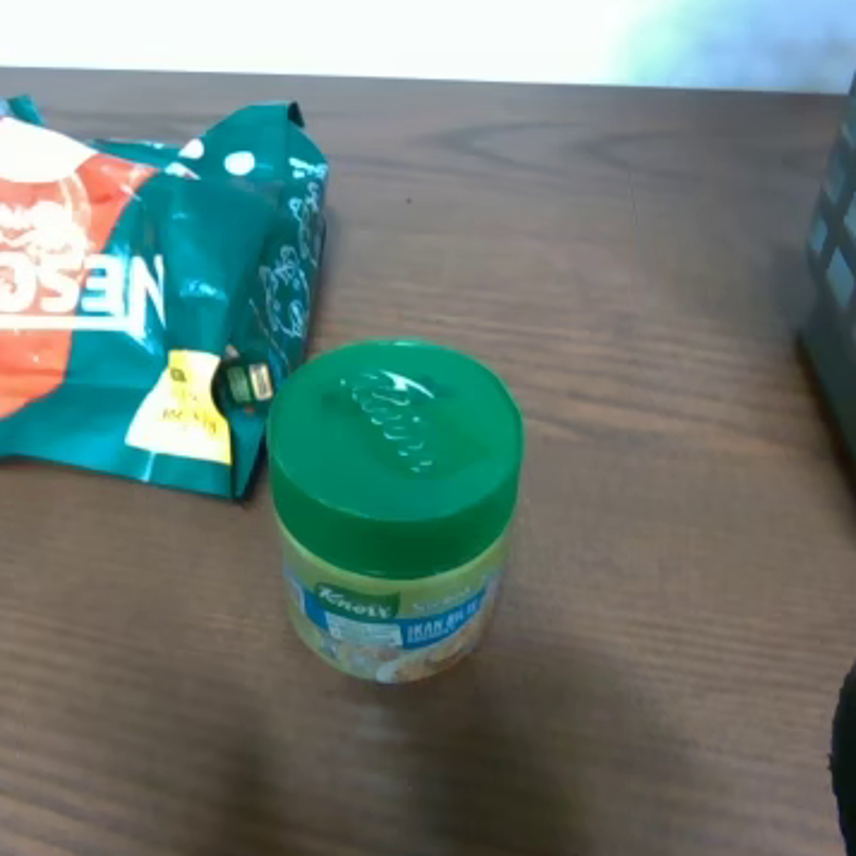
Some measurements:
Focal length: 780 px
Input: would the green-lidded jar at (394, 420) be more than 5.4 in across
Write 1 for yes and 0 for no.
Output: 0
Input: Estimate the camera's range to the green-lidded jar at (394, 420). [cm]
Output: About 19.9 cm
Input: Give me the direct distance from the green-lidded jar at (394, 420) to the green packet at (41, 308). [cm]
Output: About 16.0 cm
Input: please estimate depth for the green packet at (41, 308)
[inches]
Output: About 11.5 in
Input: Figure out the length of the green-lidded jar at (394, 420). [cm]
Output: About 9.9 cm
